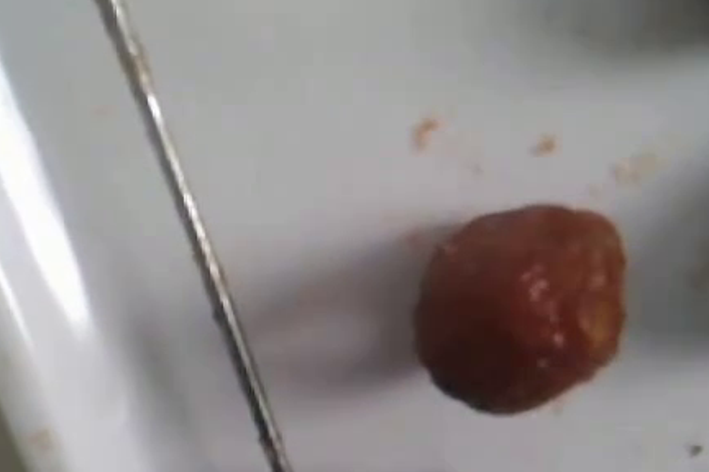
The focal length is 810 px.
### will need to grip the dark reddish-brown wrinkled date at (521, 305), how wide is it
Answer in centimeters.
2.4 cm

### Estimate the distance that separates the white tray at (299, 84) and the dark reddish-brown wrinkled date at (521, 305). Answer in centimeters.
4.0 cm

